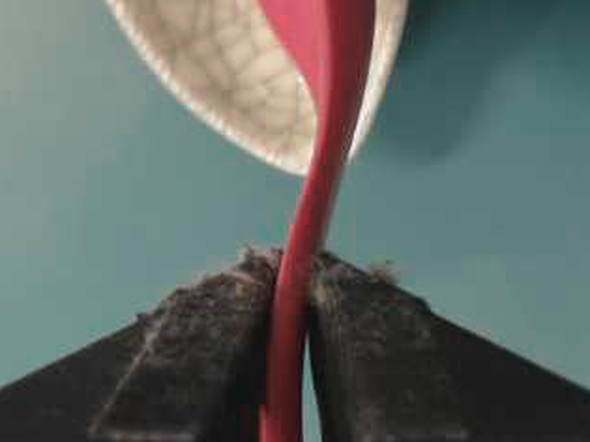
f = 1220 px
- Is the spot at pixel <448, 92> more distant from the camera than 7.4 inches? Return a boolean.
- True
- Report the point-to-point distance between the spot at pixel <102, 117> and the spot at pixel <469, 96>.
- 3.3 inches.
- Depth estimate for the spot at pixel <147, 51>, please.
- 9.7 inches.
